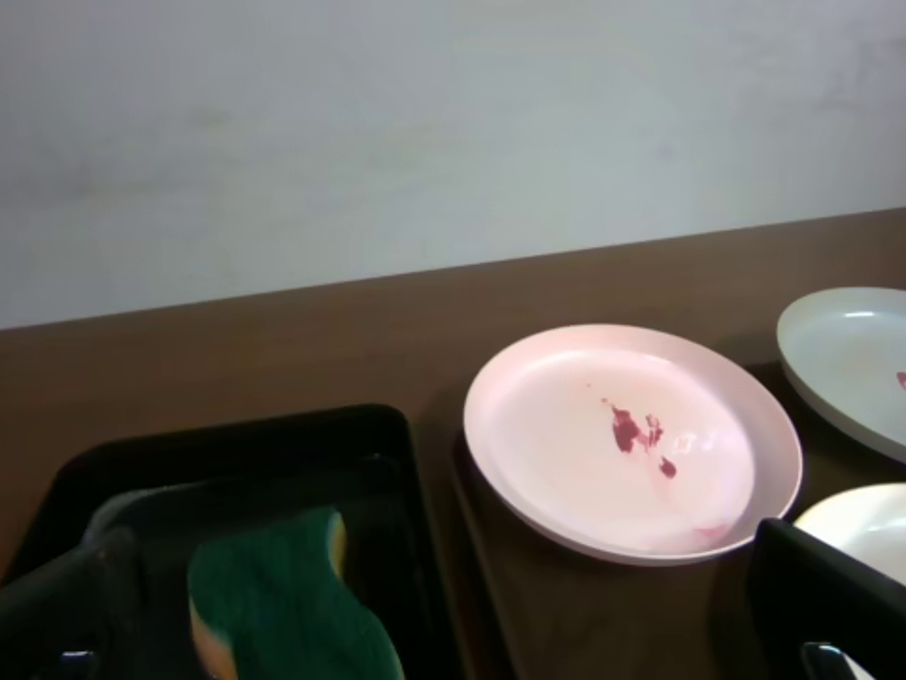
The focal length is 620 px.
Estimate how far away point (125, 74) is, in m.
0.50
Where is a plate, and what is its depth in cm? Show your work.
Position in the image: (635, 450)
Opposite edges: (465, 408), (798, 482)
Apparent span = sqrt((798 - 465)^2 + (482 - 408)^2) = 341 px
True span: about 18.3 cm
Distance from the camera = focal length * true span / apparent span = 620 * 18.3 / 341 = 33.3 cm
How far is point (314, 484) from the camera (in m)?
0.35
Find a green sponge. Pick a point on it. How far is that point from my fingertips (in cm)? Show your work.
Where the fingertips would meet: pixel (445, 558), depth: about 9.5 cm
Green sponge: pixel (284, 624), depth: about 24.6 cm
Forward = object depth - fingertip depth = 24.6 - 9.5 = 15.1 cm
Right of the fingertips: about -6.7 cm
Down from the fingertips: about 8.0 cm
Total distance = sqrt(forward^2 + right^2 + down^2) = sqrt(15.1^2 + (-6.7)^2 + 8.0^2) = 18.4 cm
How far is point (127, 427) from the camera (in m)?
0.42
